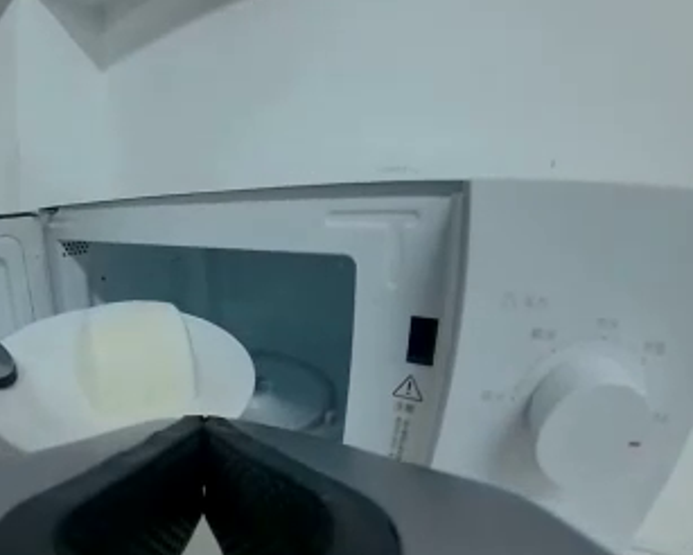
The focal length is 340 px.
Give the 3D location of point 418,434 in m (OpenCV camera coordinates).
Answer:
(0.036, 0.071, 0.160)

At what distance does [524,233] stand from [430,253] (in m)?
0.04

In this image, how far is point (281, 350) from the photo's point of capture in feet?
1.44

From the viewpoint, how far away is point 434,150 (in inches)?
15.90

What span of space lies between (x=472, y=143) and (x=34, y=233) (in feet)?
1.54

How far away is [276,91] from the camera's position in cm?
43.4

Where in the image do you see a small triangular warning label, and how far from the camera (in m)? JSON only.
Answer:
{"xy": [407, 391], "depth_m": 0.160}

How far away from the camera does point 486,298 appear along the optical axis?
11.9 centimetres

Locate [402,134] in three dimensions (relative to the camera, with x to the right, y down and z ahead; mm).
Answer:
(75, -169, 408)

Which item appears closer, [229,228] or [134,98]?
[229,228]

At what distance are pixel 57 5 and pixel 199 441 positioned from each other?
2.730 feet

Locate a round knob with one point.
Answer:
(583, 416)

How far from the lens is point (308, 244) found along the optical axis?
16.1cm

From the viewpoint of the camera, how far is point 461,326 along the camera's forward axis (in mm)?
123

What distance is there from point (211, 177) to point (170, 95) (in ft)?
0.58

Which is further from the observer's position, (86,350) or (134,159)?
(134,159)

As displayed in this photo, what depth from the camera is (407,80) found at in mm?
390

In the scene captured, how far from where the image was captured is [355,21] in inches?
15.10
